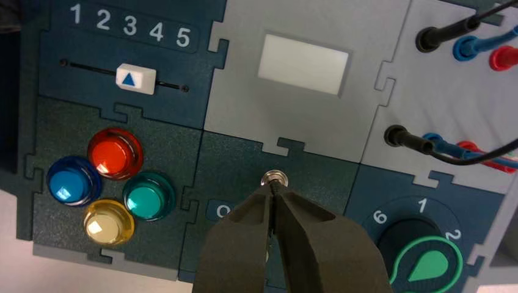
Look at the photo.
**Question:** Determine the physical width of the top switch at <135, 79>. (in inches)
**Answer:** 0.5 inches

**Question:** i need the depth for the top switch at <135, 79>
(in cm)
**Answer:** 13.7 centimeters

